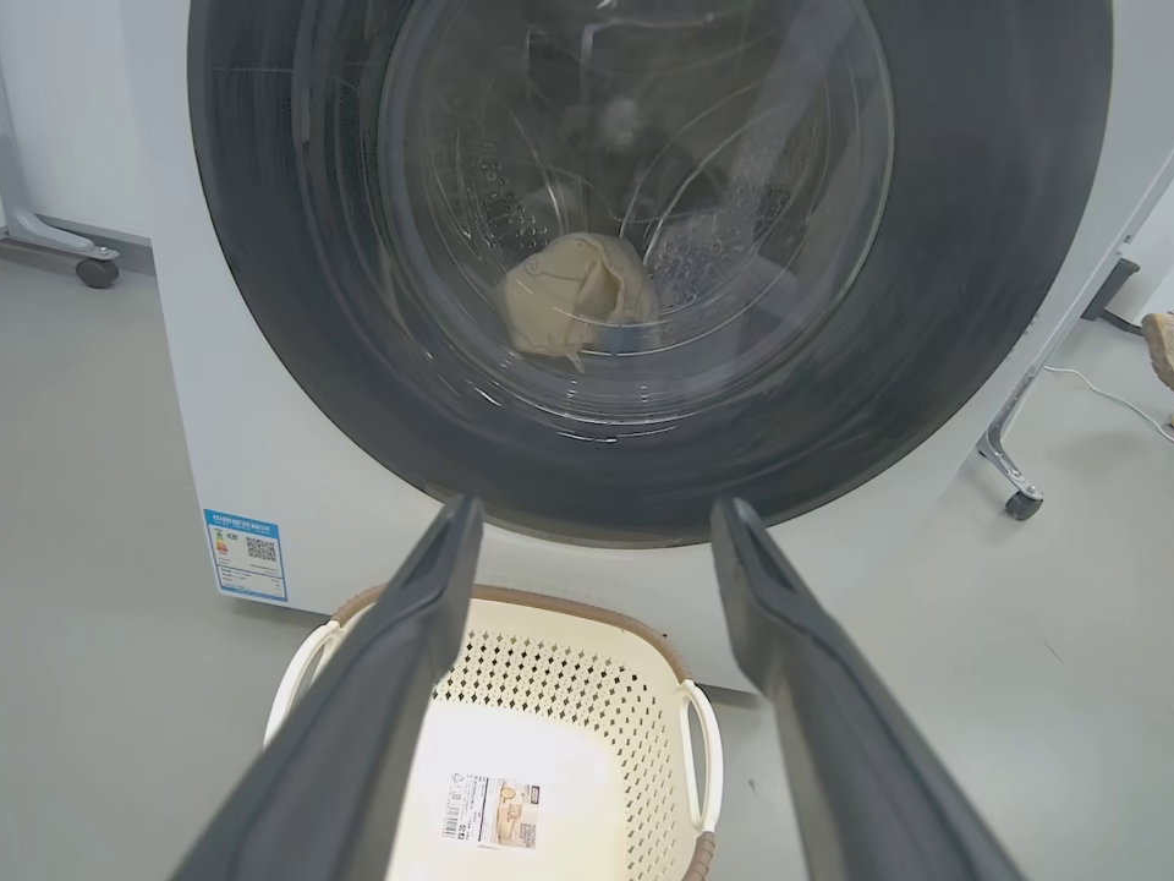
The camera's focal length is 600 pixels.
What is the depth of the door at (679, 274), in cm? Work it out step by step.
True size: about 47.2 cm
Opposite edges: (230, 274), (1057, 274)
Apparent size = 1057 - 230 = 827 px
Distance from the camera = focal length * true size / apparent size = 600 * 47.2 / 827 = 34.2 cm
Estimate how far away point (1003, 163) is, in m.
0.300
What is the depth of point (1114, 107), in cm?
30.4
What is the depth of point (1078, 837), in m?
0.588
